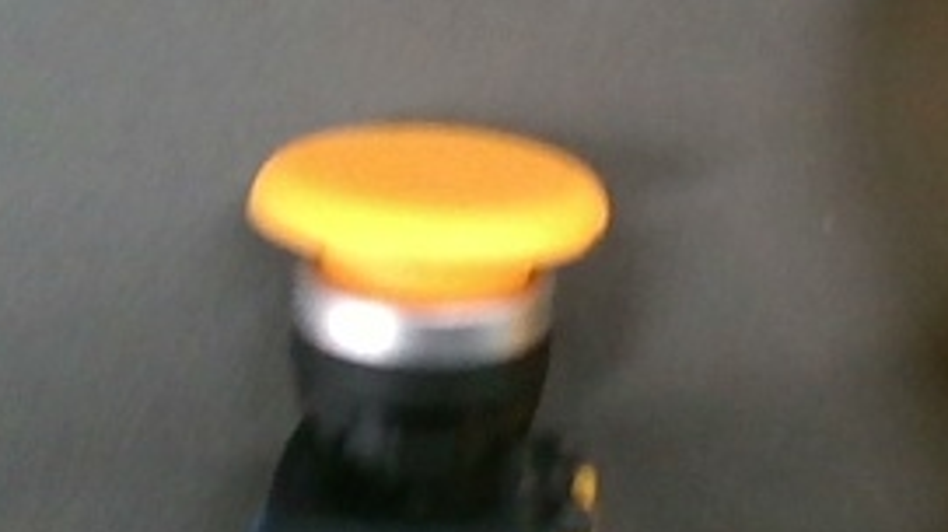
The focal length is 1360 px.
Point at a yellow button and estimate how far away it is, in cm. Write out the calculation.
Pixel: (407, 211)
Endpoints: (250, 213), (606, 213)
Size in the image = 606 − 250 = 356 px
Physical size ≈ 4.0 cm
Depth = focal length × physical size / size in the image = 1360 × 4.0 / 356 = 15.3 cm
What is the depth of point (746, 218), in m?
0.173
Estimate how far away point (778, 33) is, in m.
0.169
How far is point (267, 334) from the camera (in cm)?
17.2
